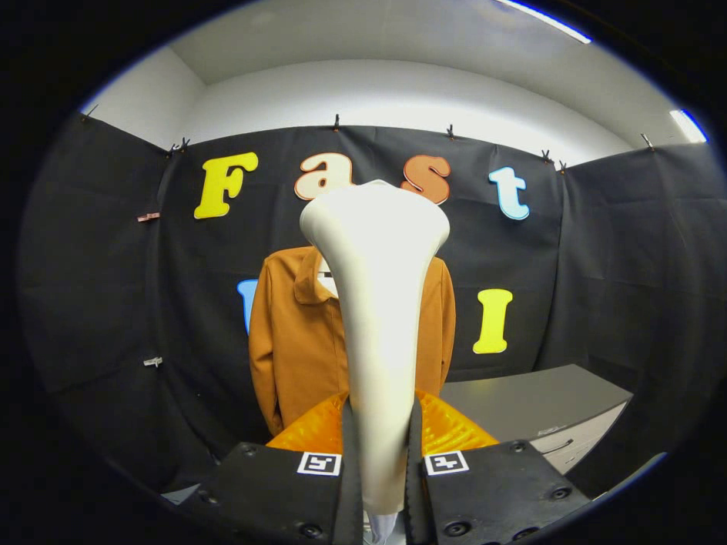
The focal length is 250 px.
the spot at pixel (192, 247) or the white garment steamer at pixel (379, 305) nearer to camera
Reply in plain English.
Of the spot at pixel (192, 247) and the white garment steamer at pixel (379, 305), the lower depth value goes to the white garment steamer at pixel (379, 305).
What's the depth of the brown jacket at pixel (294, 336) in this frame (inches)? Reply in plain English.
Seen from the camera, the brown jacket at pixel (294, 336) lies at a depth of 18.6 inches.
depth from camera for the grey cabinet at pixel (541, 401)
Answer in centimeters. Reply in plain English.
The depth of the grey cabinet at pixel (541, 401) is 40.3 centimeters.
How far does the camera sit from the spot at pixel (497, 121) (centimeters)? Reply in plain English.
From the viewpoint of this photo, the spot at pixel (497, 121) is 93.1 centimeters away.
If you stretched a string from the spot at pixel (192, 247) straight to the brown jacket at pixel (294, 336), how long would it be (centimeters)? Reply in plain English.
A straight line from the spot at pixel (192, 247) to the brown jacket at pixel (294, 336) would be 71.4 centimeters long.
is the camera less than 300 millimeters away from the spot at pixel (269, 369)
No
